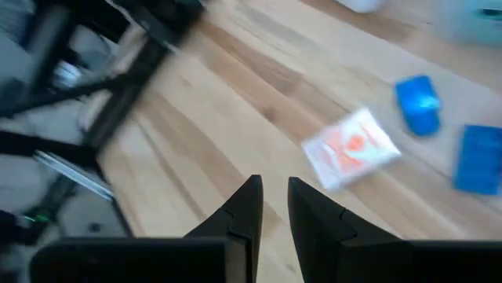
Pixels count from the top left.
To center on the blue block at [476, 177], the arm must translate right.
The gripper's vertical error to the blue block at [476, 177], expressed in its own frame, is 5.9 cm down.
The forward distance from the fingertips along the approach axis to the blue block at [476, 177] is 11.7 cm.
